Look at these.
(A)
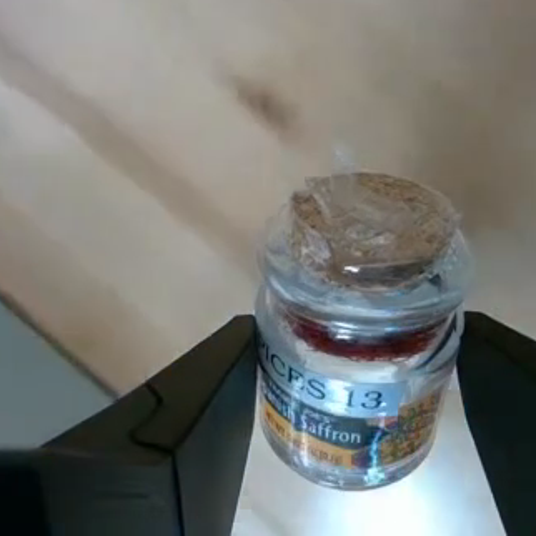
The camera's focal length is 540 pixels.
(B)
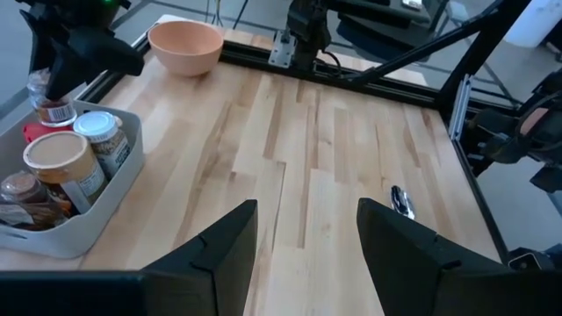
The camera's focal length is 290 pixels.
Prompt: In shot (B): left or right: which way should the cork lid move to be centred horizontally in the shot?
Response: right

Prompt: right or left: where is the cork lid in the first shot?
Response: right

